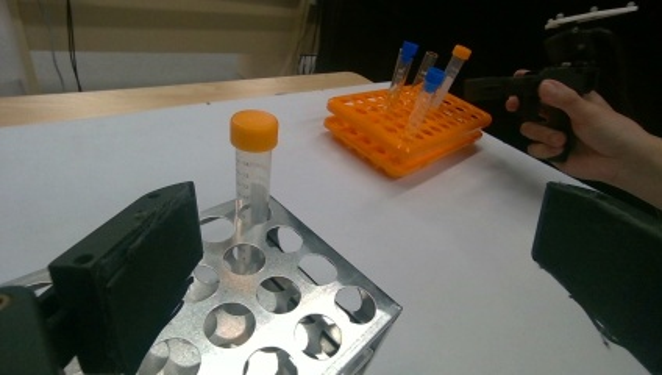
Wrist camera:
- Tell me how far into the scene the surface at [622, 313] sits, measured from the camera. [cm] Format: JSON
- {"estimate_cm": 6.9}
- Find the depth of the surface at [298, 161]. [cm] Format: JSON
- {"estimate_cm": 36.8}
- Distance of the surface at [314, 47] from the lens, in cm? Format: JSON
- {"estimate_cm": 186.4}
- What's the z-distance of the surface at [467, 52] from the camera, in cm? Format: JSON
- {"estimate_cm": 42.1}
